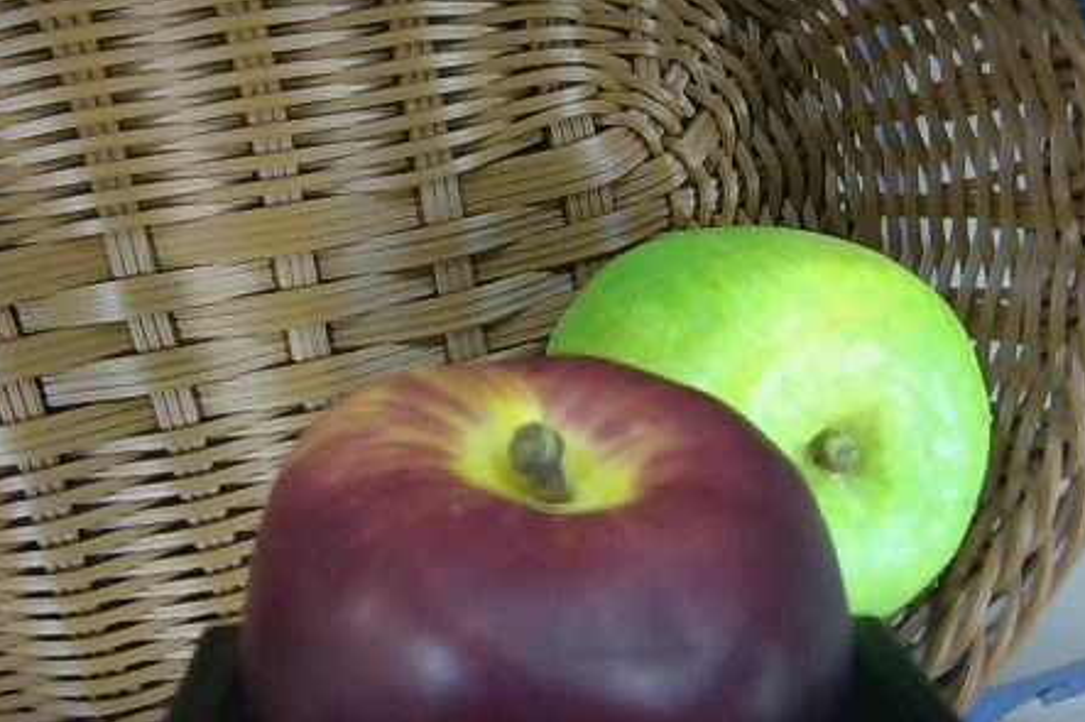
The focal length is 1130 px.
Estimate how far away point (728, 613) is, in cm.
12.2
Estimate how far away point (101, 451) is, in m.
0.24
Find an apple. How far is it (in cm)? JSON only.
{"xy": [542, 610], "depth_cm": 11.9}
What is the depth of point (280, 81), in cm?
24.4
